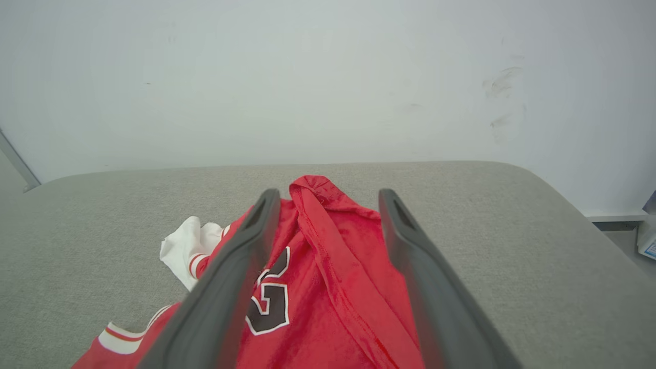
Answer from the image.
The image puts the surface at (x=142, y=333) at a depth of 23 centimetres.
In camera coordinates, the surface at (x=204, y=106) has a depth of 63 centimetres.
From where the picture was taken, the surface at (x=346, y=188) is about 41 centimetres away.
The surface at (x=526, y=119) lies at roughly 58 centimetres from the camera.
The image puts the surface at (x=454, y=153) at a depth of 64 centimetres.
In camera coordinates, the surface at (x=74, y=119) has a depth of 68 centimetres.
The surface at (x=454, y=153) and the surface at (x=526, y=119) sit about 17 centimetres from each other.
